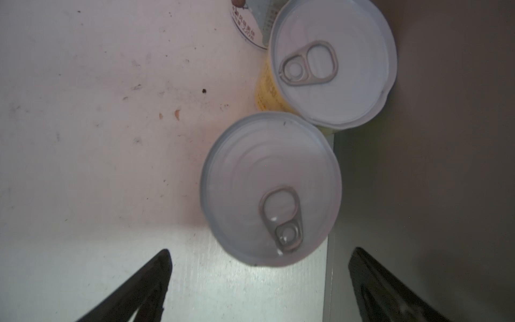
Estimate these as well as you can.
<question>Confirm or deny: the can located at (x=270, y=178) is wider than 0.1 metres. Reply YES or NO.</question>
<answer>NO</answer>
